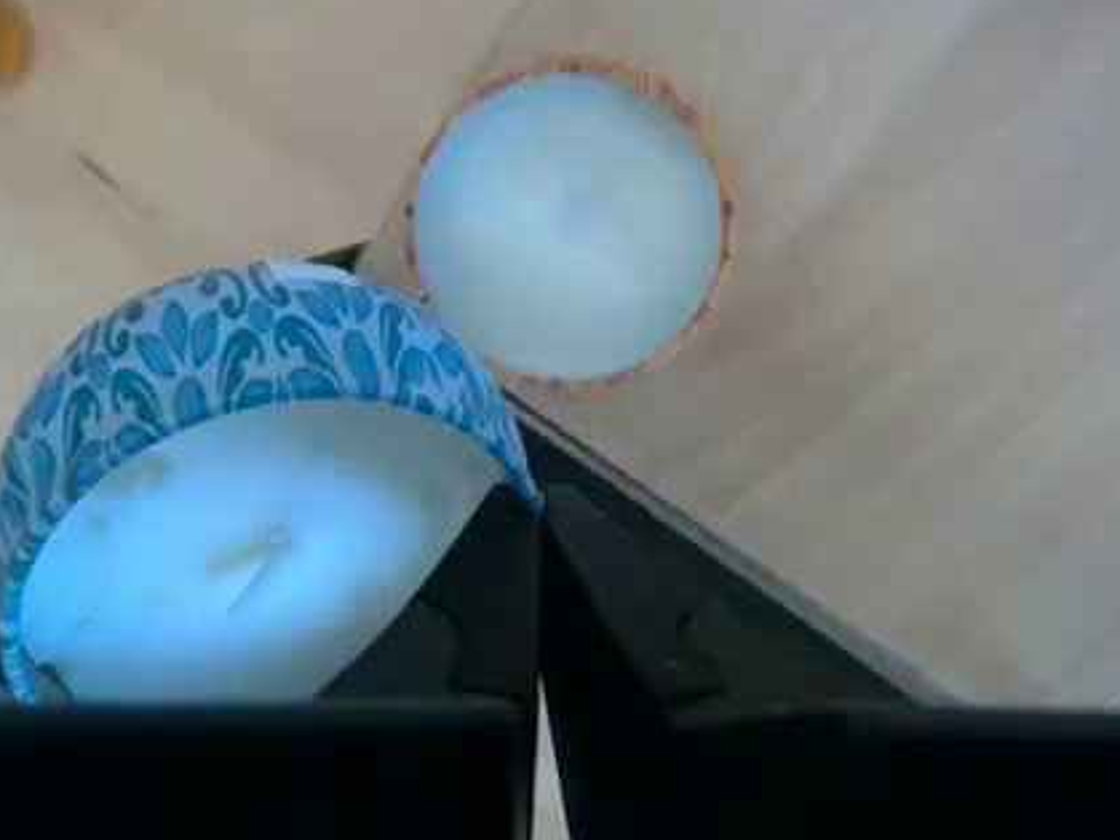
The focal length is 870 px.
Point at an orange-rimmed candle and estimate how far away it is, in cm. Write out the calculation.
Position in the image: (573, 220)
Edge pixels: (410, 224), (731, 224)
Apparent size = 731 - 410 = 321 px
True size ≈ 5.7 cm
Distance = focal length * true size / apparent size = 870 * 5.7 / 321 = 15.4 cm
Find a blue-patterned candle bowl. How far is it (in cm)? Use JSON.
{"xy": [249, 490], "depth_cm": 10.5}
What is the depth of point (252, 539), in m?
0.108
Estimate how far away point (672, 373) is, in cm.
19.3
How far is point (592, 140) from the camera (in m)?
0.156
